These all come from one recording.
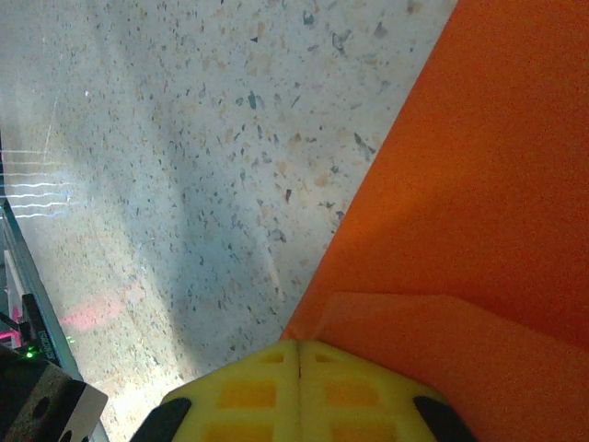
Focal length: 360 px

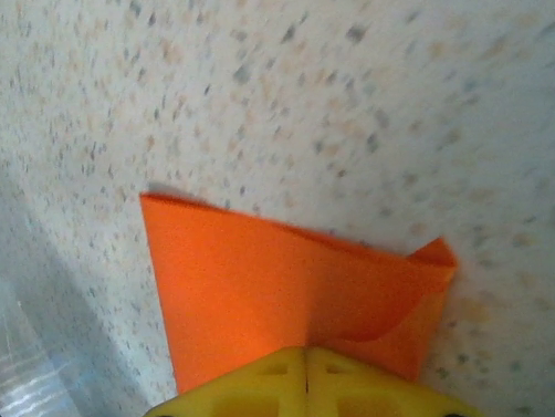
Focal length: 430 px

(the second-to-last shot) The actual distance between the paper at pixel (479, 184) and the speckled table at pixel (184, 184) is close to 0.11 m.
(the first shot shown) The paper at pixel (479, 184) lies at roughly 0.06 m from the camera.
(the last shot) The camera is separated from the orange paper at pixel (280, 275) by 0.09 m.
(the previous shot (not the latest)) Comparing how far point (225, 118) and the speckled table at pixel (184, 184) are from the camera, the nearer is point (225, 118).
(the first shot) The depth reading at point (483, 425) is 0.06 m.
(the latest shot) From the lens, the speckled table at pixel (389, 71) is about 0.06 m away.
